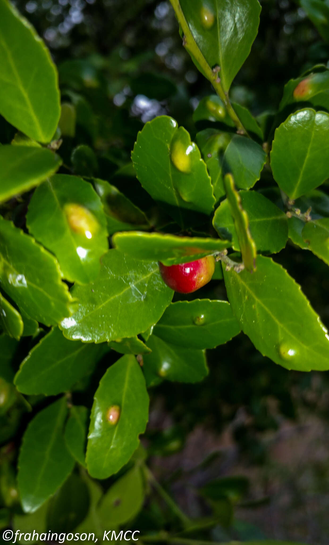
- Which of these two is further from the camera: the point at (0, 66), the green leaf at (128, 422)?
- the green leaf at (128, 422)
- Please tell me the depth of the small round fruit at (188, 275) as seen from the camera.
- 14.7 centimetres
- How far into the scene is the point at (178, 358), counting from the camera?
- 17.7 centimetres
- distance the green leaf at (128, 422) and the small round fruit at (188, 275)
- 4.9 centimetres
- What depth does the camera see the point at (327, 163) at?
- 15.4 centimetres
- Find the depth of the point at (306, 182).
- 15.8 centimetres
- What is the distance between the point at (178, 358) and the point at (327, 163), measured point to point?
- 7.5 centimetres
